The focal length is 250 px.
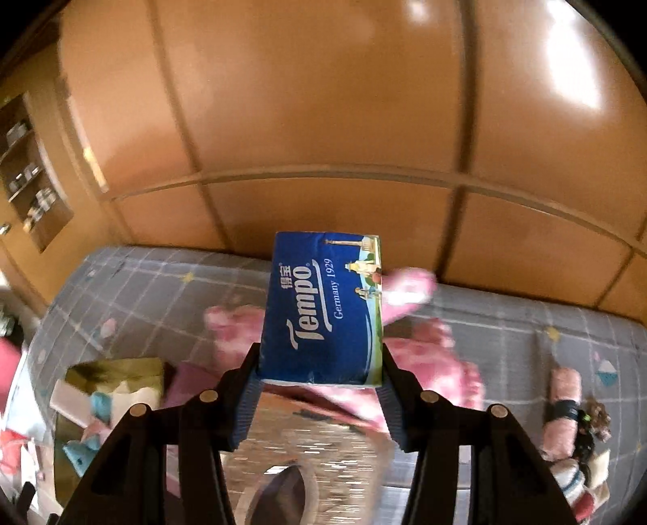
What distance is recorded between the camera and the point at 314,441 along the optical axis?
13.6 cm

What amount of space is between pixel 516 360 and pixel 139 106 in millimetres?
682

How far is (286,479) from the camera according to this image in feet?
0.390

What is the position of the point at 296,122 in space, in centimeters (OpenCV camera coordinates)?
(-2.5, -18.6, 24.7)

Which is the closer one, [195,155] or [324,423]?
[324,423]

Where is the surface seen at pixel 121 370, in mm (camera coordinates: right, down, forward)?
(-299, 135, 273)

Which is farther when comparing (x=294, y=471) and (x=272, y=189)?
(x=272, y=189)

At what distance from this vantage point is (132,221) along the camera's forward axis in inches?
20.20

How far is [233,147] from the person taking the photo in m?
0.293

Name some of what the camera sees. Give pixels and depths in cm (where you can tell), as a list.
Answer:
- rolled pink towel (562, 412)
- ornate silver tissue box (307, 456): 12.9 cm
- pink spotted plush (429, 355): 16.2 cm
- blue Tempo tissue pack (324, 311): 10.6 cm

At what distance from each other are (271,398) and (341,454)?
0.208 feet

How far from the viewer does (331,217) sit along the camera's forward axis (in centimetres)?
33.8

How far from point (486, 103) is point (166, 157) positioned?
465mm

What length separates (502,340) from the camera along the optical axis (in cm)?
25.7

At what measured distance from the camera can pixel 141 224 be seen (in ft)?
1.655

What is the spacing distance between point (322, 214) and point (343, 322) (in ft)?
0.856

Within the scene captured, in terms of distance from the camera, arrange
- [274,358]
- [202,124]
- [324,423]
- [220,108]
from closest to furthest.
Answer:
[274,358], [324,423], [220,108], [202,124]

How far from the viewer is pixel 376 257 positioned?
12.1 centimetres
